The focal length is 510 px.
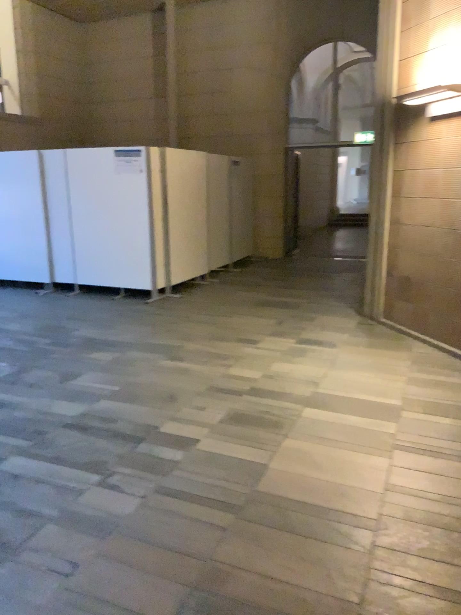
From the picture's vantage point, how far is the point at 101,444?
2955mm

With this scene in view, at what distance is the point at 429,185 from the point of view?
458 cm

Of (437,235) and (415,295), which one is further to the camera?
(415,295)

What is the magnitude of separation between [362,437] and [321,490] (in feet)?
2.05

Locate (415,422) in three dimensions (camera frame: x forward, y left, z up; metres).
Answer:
(3.21, -1.16, -0.76)

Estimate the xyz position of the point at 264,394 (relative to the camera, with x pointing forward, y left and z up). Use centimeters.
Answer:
(367, -25, -67)

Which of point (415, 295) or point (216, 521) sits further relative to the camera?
point (415, 295)

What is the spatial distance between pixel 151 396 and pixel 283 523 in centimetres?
159

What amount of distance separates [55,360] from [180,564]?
2747 millimetres

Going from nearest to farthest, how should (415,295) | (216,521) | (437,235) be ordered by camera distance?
(216,521) → (437,235) → (415,295)

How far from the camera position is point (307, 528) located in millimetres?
2246

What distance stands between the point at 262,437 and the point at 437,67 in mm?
3475

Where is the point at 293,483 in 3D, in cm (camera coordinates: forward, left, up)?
(259, -32, -92)

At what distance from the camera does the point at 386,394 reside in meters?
3.65

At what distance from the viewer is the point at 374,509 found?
2.38 m

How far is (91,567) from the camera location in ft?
6.61

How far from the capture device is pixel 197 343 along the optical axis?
477cm

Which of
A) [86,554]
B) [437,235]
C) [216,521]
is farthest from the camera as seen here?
[437,235]

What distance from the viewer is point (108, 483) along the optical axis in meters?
2.58

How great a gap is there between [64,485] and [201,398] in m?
1.23

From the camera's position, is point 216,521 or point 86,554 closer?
point 86,554

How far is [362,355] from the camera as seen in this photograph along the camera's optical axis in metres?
4.45

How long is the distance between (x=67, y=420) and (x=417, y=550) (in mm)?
2152
